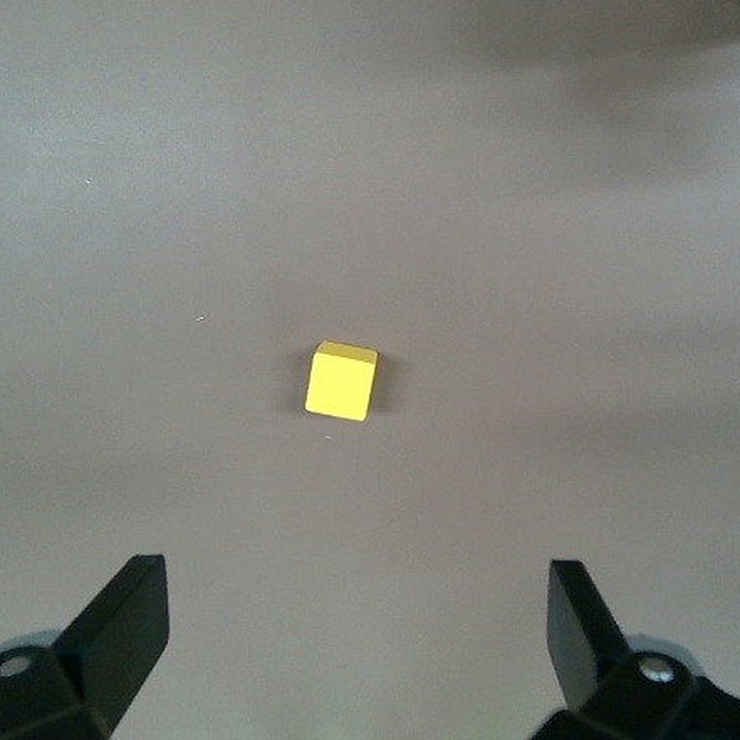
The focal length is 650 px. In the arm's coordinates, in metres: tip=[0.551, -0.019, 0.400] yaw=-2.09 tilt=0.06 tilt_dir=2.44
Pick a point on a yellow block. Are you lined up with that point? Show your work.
Yellow block: pixel (341, 378)
Where the gripper would land: (394, 328)
Gap right in the image ~ -0.043 m
Gap up in the image ~ -0.032 m
Image right, in the arm's axes = (cos(yaw), sin(yaw)) = (cos(-2.09), sin(-2.09)) = (-0.496, -0.868)
Image up, in the arm's axes = (-sin(yaw), cos(yaw)) = (0.868, -0.496)
Move = gap right * image right + gap up * image up = -0.043 * (-0.496, -0.868) + (-0.032) * (0.868, -0.496) = (-0.006, 0.053) m
Target = tip + move = (0.551, -0.019) + (-0.006, 0.053) = (0.545, 0.034) m
Length of the move = sqrt((-0.006)**2 + 0.053**2) = 0.053 m
Lined up (within 0.02 m)? 0.053 >= 0.02, so no
